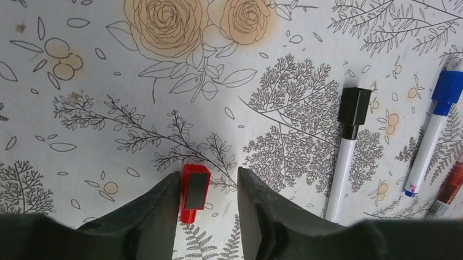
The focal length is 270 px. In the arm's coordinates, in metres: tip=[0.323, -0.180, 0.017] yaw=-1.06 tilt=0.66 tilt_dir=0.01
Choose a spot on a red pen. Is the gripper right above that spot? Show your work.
Red pen: pixel (459, 172)
Going straight down, the gripper lands at: (208, 174)
Gap right in the image: about 0.243 m
Gap up in the image: about -0.037 m
Image right, in the arm's axes = (cos(yaw), sin(yaw)) = (cos(-1.06), sin(-1.06)) = (0.489, -0.872)
Image up, in the arm's axes = (-sin(yaw), cos(yaw)) = (0.872, 0.489)
Move = gap right * image right + gap up * image up = 0.243 * (0.489, -0.872) + (-0.037) * (0.872, 0.489) = (0.087, -0.230) m
Goal = tip + move = (0.323, -0.180) + (0.087, -0.230) = (0.410, -0.410) m
Length of the move = sqrt(0.087^2 + (-0.230)^2) = 0.246 m
Lined up (within 0.02 m)? 0.246 >= 0.02, so no
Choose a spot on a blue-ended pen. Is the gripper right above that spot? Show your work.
Blue-ended pen: pixel (452, 76)
Going straight down, the gripper lands at: (208, 174)
Gap right in the image: about 0.189 m
Gap up in the image: about 0.050 m
Image right, in the arm's axes = (cos(yaw), sin(yaw)) = (cos(-1.06), sin(-1.06)) = (0.489, -0.872)
Image up, in the arm's axes = (-sin(yaw), cos(yaw)) = (0.872, 0.489)
Move = gap right * image right + gap up * image up = 0.189 * (0.489, -0.872) + 0.050 * (0.872, 0.489) = (0.136, -0.140) m
Goal = tip + move = (0.323, -0.180) + (0.136, -0.140) = (0.459, -0.320) m
Length of the move = sqrt(0.136^2 + (-0.140)^2) = 0.195 m
Lined up (within 0.02 m)? 0.195 >= 0.02, so no
